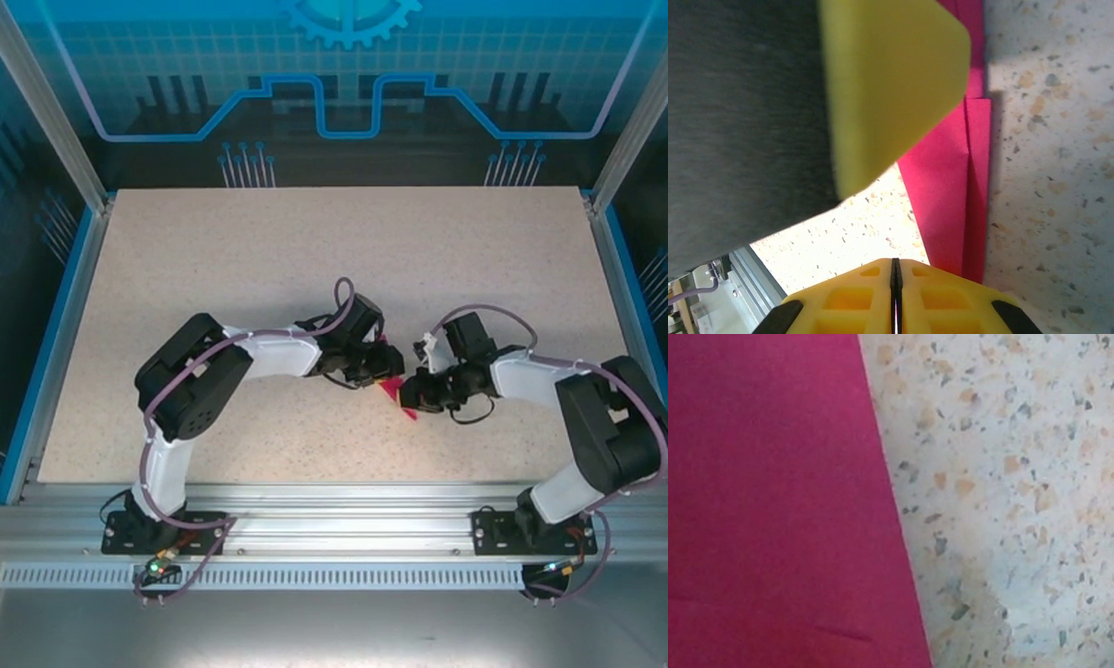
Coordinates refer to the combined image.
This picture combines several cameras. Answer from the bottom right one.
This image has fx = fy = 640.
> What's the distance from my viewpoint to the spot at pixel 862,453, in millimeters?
Close to 77 millimeters.
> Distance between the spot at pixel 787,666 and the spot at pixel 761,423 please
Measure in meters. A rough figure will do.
I get 0.03 meters.
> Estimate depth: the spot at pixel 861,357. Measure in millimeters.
Approximately 75 millimeters.
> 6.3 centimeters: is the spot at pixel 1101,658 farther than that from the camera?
yes
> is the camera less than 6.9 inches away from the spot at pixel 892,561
yes
